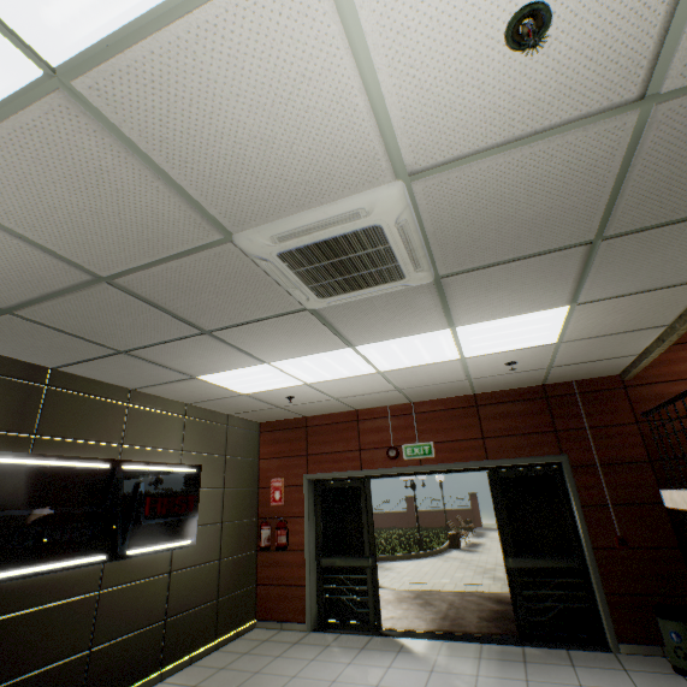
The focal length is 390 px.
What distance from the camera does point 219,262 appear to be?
7.85 feet

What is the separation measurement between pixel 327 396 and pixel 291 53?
4.88 meters

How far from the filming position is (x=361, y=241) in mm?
2185

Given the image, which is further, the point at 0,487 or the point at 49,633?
the point at 49,633

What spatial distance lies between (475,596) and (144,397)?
6.93m

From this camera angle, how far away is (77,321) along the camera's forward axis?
303 cm

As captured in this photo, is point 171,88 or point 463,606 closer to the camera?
point 171,88

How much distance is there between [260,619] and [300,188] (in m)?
6.98

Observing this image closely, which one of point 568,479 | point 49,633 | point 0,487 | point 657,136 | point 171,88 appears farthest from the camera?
point 568,479

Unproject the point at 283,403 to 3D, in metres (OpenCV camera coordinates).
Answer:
(-0.96, 0.94, 6.10)

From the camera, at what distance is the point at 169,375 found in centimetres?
445

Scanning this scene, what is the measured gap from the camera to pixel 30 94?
1.36 meters

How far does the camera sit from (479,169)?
1813 mm

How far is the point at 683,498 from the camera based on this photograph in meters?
4.42

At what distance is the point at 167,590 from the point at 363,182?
17.9 feet

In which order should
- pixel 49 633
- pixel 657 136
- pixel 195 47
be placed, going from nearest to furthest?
pixel 195 47 < pixel 657 136 < pixel 49 633

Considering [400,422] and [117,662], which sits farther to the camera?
[400,422]

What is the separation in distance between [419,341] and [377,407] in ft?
10.2

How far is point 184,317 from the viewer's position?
307 centimetres

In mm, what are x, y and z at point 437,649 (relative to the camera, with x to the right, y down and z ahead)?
(1213, 3954, 5102)

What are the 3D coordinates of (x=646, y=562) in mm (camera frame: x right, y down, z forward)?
(3743, 2698, 4885)

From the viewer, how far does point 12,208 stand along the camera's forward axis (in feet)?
6.08

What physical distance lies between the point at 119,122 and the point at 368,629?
274 inches
